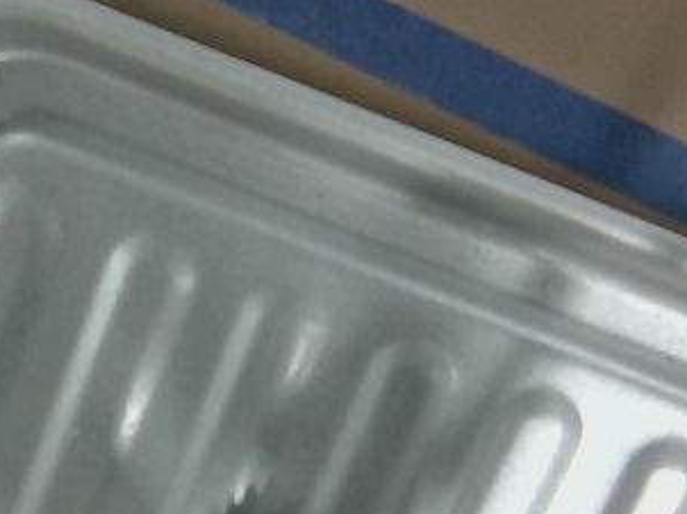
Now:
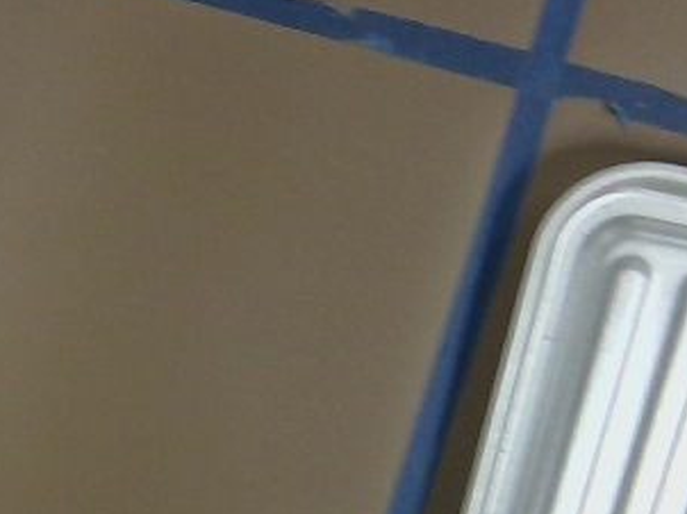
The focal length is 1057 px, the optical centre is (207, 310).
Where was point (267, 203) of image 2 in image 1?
out of view
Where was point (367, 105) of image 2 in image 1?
out of view
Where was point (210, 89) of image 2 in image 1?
out of view
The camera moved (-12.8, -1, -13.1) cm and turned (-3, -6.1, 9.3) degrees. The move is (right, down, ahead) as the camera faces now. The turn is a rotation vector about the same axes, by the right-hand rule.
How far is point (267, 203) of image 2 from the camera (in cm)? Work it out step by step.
In image 1: out of view, so can't triangulate
Estimated depth ≈ 29.5 cm
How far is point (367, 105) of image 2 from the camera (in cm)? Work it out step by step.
In image 1: out of view, so can't triangulate
Estimated depth ≈ 28.6 cm
